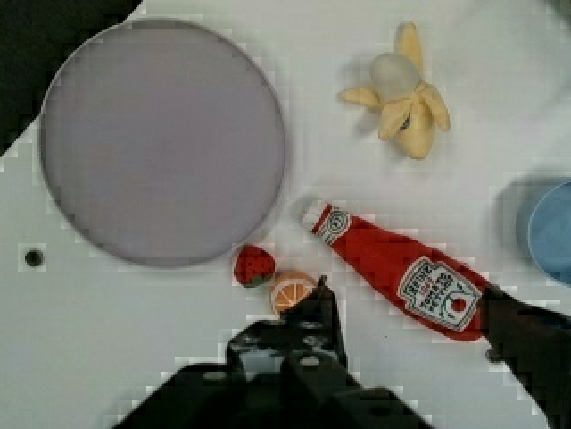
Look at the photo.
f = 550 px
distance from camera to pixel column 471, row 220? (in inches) 22.4in
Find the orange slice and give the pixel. column 291, row 290
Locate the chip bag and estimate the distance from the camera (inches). Not in view
